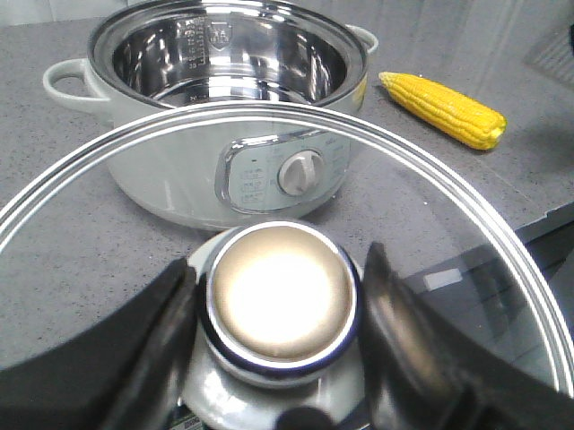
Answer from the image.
pixel column 234, row 189 distance to camera (centimeters) = 34
camera-nearest of pixel column 560, row 170 and pixel column 465, row 26 = pixel column 560, row 170
farther object (pixel column 133, row 188 | pixel column 163, row 342) = pixel column 133, row 188
pixel column 470, row 351 z distance from camera (centimeters) = 8
range to pixel column 496, row 70 (centimeters) = 71
distance from pixel column 133, row 188 to pixel column 470, row 351 (centimeters) = 34
3D distance between pixel column 163, row 342 and pixel column 496, row 70 (centimeters) = 75
